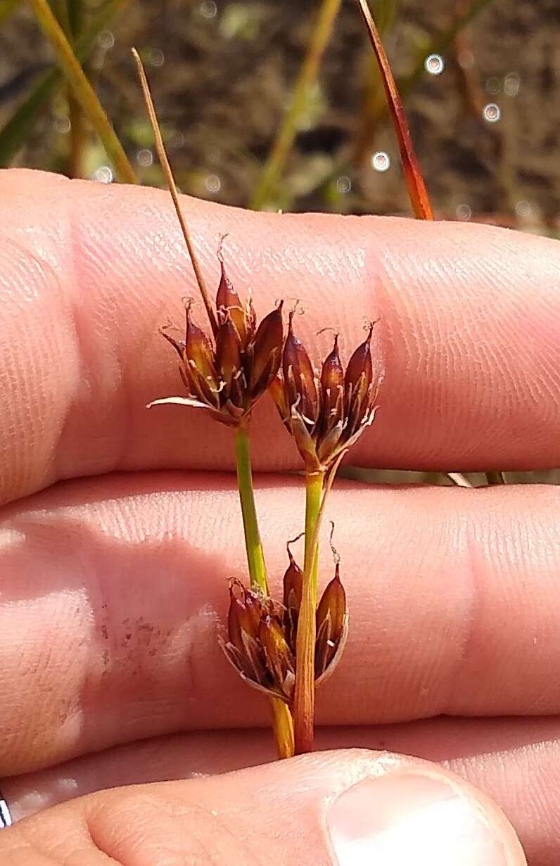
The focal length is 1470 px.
What's the distance to the dark brown seed capsule at 330,623 from the camera position, in centimetres? Number only.
Answer:
9.8
Checking: how far is the plant stem at 259,575 from my camera right now, in centimetres? Number only.
Answer:
9.7
